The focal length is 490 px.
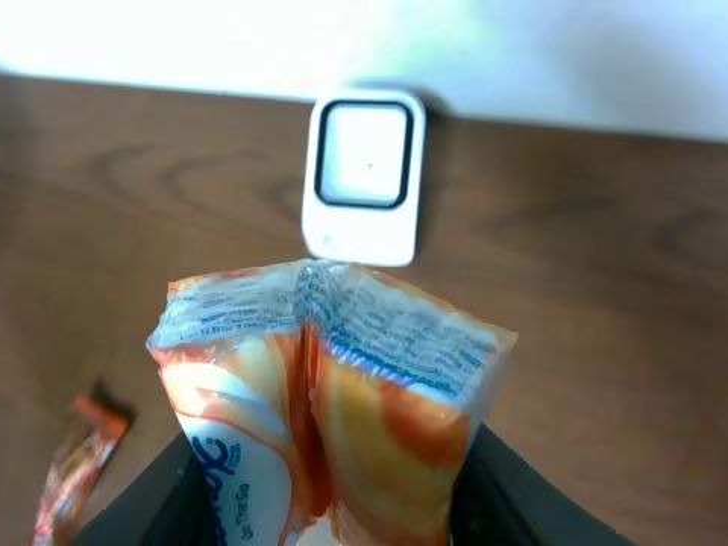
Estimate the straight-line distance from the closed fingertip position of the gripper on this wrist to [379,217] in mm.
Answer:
290

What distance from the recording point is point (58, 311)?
0.448 m

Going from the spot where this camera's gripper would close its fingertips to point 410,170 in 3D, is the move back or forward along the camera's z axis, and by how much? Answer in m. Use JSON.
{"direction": "forward", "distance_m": 0.278}

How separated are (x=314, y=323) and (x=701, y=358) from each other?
0.408 meters

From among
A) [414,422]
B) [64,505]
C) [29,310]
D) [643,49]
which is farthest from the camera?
[29,310]

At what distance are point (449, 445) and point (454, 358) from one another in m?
0.012

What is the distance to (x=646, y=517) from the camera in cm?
35.8

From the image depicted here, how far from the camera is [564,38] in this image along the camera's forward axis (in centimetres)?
33.9

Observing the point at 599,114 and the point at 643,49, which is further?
the point at 599,114

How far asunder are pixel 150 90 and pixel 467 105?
0.339 metres

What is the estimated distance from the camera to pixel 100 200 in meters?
0.481

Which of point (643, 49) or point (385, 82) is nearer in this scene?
point (643, 49)

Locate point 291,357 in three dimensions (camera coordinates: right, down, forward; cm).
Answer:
(-1.1, 1.2, 7.2)

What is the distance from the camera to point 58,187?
19.36 inches

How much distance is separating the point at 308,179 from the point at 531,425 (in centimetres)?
25.2

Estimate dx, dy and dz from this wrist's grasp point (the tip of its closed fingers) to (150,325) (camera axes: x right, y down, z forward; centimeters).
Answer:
(-18.7, 1.4, 34.1)

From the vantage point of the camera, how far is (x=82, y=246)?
0.468 m

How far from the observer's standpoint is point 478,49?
36.2 cm

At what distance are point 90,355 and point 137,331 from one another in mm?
50

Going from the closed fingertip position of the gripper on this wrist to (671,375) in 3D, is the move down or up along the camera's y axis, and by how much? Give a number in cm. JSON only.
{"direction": "down", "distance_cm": 4.2}

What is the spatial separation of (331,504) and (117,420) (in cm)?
39.6

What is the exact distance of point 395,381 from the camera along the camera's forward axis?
6.9 centimetres

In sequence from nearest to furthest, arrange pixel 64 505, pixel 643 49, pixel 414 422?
pixel 414 422, pixel 643 49, pixel 64 505

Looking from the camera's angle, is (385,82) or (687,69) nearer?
(687,69)

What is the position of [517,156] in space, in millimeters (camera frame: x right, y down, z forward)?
(136, -103, 451)

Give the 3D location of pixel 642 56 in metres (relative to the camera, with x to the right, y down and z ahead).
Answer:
(0.185, -0.144, 0.343)

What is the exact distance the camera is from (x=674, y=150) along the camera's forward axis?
438 millimetres
